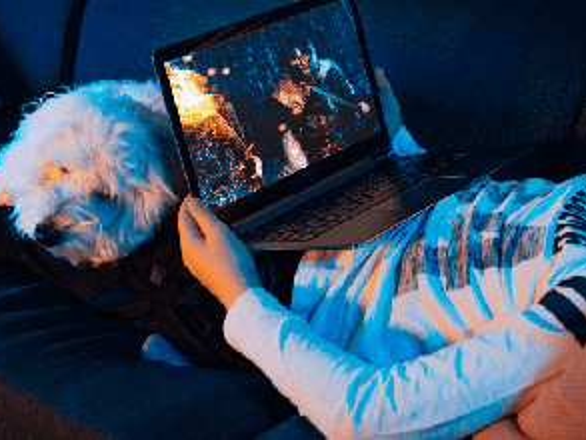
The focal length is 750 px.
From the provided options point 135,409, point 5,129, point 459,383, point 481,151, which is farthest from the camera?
point 5,129

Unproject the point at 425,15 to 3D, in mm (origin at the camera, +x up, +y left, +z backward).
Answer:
(494, -318, -1791)

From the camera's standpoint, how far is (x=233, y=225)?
136 cm

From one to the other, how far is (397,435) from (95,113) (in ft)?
2.66

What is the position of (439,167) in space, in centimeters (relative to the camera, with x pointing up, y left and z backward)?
(11, -30, -151)

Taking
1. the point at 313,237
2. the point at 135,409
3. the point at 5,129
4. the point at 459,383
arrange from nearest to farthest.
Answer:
1. the point at 459,383
2. the point at 135,409
3. the point at 313,237
4. the point at 5,129

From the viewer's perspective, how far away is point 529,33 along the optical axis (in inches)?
63.3

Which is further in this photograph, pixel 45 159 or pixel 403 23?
pixel 403 23

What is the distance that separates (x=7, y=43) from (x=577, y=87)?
5.72 feet

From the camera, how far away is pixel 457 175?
1.43 m

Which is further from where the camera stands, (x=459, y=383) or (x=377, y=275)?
(x=377, y=275)

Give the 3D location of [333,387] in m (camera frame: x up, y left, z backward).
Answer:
(-0.20, -0.05, -0.93)

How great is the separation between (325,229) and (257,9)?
0.83m

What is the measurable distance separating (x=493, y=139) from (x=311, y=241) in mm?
599

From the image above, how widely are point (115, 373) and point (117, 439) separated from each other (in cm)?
21

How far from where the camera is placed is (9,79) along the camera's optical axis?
8.30 feet

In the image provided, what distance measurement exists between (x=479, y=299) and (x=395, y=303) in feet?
0.48

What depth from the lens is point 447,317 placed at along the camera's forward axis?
1.06m

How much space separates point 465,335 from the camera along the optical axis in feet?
3.37

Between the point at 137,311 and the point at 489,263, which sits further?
the point at 137,311

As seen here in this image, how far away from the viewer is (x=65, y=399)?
3.73 feet

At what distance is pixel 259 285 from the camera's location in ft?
3.84

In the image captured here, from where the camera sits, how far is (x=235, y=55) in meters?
1.38
